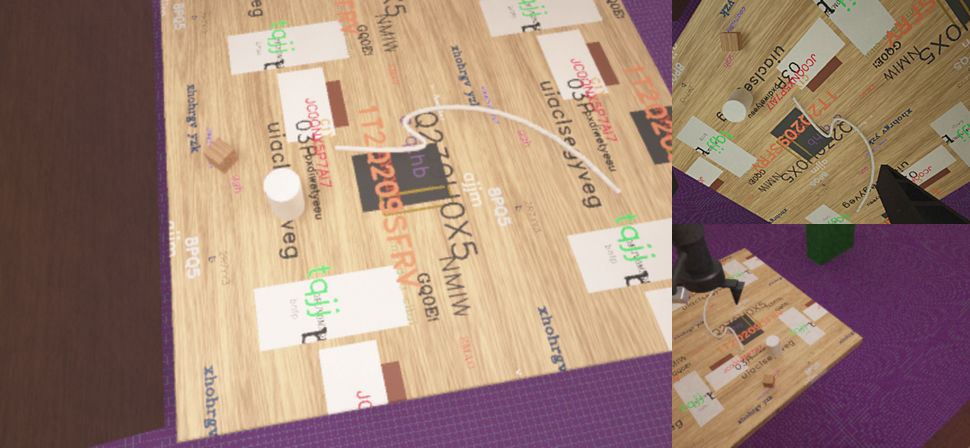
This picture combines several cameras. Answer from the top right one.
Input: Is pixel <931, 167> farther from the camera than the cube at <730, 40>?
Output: Yes.
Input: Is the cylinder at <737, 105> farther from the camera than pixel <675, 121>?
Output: No.
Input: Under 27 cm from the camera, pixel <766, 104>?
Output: No.
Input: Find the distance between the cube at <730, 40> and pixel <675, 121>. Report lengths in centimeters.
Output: Around 22 cm, point to point.
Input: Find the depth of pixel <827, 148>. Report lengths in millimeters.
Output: Close to 460 mm.
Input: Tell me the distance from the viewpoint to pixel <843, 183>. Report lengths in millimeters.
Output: Estimated at 511 mm.
